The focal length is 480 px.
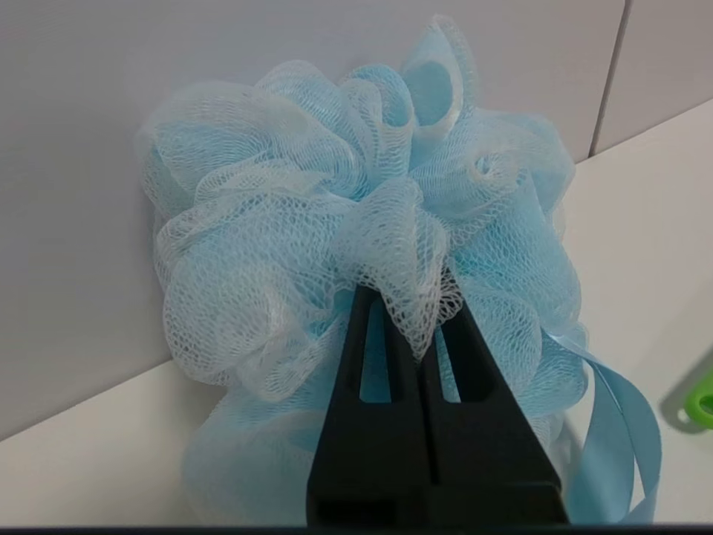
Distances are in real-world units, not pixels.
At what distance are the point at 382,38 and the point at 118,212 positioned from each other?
115 mm

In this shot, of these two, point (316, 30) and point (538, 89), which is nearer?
point (316, 30)

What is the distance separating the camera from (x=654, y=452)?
0.507ft

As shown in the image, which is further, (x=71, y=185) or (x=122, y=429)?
(x=122, y=429)

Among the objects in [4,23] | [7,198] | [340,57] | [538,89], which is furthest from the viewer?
[538,89]

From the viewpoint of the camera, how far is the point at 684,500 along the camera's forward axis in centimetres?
15.1

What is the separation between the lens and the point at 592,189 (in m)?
0.262

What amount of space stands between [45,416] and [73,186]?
114mm

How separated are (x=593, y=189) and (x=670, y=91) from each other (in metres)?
0.087

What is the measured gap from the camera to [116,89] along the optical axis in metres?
0.144

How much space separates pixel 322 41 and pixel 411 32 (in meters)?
0.038

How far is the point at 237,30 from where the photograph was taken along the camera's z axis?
0.496 ft

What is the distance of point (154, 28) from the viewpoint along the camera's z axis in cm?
13.9

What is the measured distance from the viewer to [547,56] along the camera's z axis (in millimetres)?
224

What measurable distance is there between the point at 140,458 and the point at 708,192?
298mm

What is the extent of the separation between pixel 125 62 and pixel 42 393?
142mm

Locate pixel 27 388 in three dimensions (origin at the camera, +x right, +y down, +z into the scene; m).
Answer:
(-0.135, 0.050, 0.194)

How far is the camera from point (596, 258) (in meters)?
0.227

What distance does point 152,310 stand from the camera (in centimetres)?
19.8

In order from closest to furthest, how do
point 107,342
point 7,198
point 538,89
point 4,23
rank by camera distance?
point 4,23, point 7,198, point 107,342, point 538,89

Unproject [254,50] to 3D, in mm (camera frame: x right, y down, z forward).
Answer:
(-34, -72, 157)

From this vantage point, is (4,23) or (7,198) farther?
(7,198)

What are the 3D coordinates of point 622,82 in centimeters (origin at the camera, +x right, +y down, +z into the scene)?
(14.6, -10.1, 25.9)
